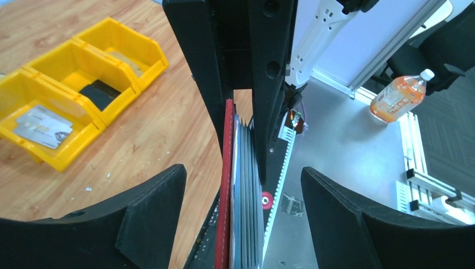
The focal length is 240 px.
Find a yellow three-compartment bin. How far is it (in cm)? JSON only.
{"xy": [109, 55], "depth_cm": 53.1}
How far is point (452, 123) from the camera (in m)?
2.661
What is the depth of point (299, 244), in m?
0.519
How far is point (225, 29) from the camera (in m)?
0.141
